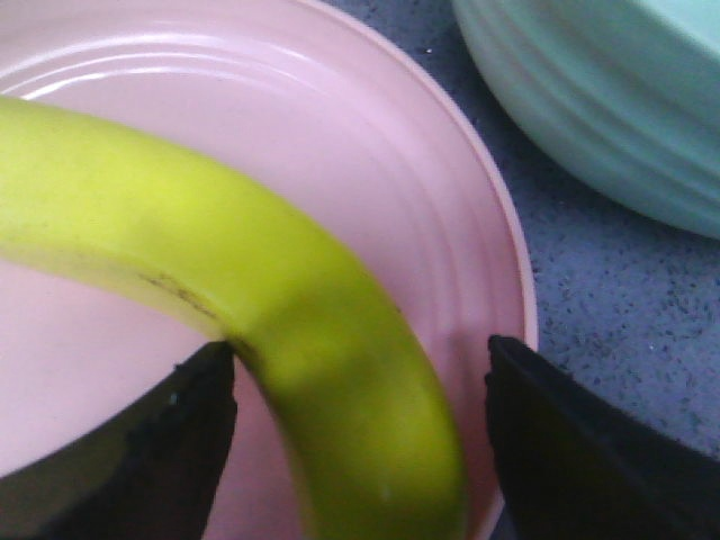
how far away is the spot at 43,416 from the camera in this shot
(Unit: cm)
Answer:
The spot at 43,416 sits about 14.0 cm away.
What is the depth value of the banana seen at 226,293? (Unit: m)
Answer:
Roughly 0.113 m from the viewpoint.
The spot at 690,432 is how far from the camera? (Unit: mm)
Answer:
Looks like 161 mm.
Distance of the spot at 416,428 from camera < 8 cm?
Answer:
no
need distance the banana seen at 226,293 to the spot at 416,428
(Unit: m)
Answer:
I get 0.047 m.
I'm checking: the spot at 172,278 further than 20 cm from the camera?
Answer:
no
